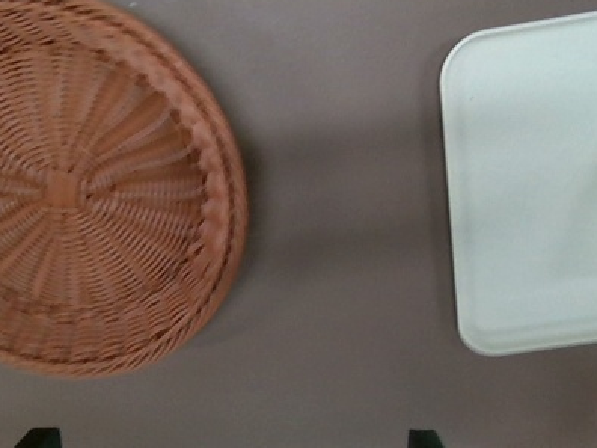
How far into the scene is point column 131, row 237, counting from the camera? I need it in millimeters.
Somewhere near 471 millimeters.
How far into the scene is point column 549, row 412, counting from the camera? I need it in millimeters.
Somewhere near 535 millimeters.
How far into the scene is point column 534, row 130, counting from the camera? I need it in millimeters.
Somewhere near 455 millimeters.
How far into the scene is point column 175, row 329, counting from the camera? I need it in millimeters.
Somewhere near 450 millimeters.
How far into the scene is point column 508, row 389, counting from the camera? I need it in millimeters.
Somewhere near 527 millimeters.
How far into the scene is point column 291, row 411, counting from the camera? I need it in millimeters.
Somewhere near 537 millimeters.
